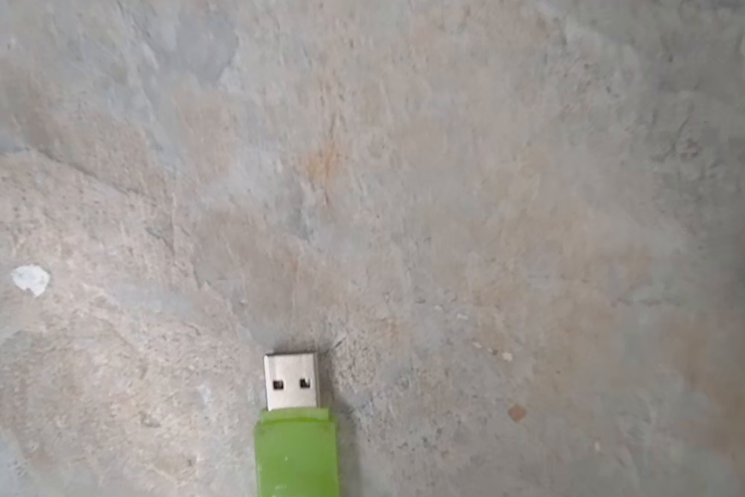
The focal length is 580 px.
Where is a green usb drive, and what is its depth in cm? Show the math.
Pixel: (296, 440)
Edge pixels: (258, 484), (338, 479)
Span in pixels = √((338 − 258)² + (484 − 479)²) = 80 px
True span ≈ 1.8 cm
Depth = focal length × true span ÷ span in pixels = 580 × 1.8 ÷ 80 = 13.1 cm
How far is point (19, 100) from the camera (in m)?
0.14
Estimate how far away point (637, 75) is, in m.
0.12
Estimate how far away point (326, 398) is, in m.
0.14
